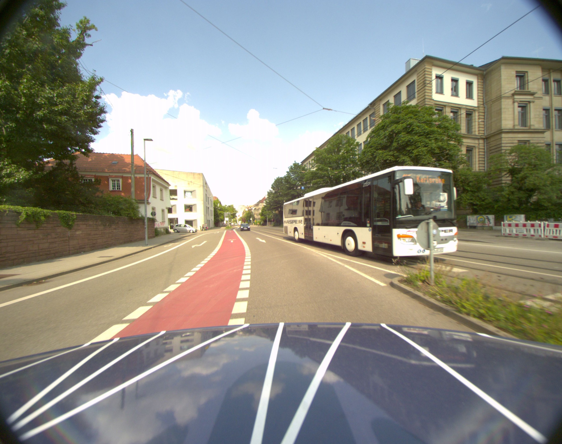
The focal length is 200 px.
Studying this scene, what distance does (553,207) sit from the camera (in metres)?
16.0

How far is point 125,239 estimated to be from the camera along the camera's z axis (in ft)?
56.3

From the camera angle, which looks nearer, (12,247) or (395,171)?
(395,171)

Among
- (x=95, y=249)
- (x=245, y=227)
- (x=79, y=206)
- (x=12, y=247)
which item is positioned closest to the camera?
(x=12, y=247)

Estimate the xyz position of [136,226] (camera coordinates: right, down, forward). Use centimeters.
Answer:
(-1412, 22, 1907)

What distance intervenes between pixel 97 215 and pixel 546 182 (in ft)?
113

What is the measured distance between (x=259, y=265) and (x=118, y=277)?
16.4 ft

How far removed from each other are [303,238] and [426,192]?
7457 millimetres

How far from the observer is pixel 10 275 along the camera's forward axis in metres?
7.40

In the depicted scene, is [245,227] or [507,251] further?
[245,227]

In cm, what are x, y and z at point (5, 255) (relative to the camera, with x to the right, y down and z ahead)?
(-1126, 128, 803)

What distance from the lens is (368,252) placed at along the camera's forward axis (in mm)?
6938

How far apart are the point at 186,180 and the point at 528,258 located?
51003mm

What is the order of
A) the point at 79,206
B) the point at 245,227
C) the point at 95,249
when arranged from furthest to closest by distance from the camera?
the point at 245,227 → the point at 79,206 → the point at 95,249

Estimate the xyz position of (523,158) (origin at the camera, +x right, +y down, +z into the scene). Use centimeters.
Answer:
(2207, -599, 1802)

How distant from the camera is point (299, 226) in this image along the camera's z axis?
13376 millimetres

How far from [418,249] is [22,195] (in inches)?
684

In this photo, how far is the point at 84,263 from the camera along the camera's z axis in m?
9.59

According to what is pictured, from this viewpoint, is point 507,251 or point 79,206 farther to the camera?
point 79,206

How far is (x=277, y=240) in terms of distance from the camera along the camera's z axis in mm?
17274

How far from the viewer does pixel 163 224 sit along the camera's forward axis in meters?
29.9

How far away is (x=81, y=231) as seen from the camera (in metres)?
12.0

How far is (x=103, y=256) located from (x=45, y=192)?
21.3 ft
